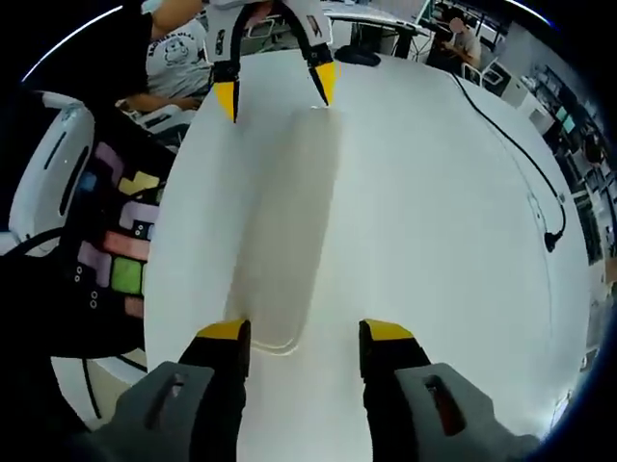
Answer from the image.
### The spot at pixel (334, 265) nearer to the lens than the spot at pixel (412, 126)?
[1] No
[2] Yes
2

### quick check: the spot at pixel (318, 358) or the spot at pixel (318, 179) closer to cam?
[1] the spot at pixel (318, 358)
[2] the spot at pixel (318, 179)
1

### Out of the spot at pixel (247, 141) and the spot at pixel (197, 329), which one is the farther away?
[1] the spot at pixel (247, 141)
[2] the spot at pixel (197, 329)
1

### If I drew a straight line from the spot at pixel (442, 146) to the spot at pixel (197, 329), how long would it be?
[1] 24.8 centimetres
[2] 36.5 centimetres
2

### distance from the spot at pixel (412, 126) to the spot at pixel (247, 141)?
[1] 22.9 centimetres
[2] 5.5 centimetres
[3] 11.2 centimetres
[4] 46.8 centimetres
1

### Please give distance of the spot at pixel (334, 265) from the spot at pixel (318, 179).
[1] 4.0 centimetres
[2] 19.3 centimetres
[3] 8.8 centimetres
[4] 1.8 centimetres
3

